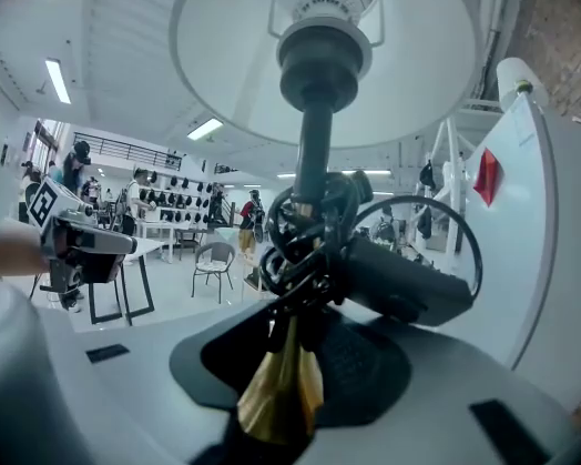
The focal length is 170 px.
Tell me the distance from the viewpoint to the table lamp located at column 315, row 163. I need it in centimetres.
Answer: About 10.2 cm
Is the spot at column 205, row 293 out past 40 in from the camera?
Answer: Yep
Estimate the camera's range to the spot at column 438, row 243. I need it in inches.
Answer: About 52.0 in
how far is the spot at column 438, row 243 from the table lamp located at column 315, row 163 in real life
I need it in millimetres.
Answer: About 1883 mm
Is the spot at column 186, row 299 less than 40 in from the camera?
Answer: Nope
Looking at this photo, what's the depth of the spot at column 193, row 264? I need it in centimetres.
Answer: About 297.3 cm
